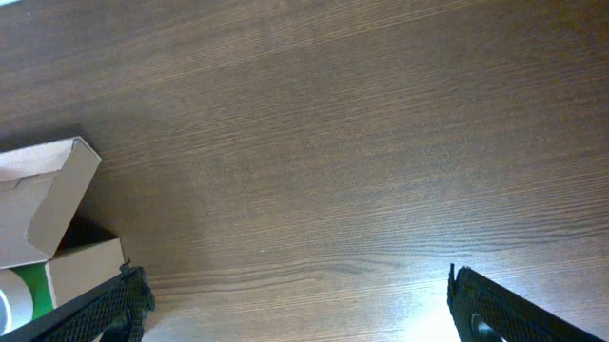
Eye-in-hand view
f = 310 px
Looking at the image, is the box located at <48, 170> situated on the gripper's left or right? left
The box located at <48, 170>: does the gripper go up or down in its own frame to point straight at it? down
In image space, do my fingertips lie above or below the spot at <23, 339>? above
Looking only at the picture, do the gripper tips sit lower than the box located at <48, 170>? yes
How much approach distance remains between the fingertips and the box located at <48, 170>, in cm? 27.3
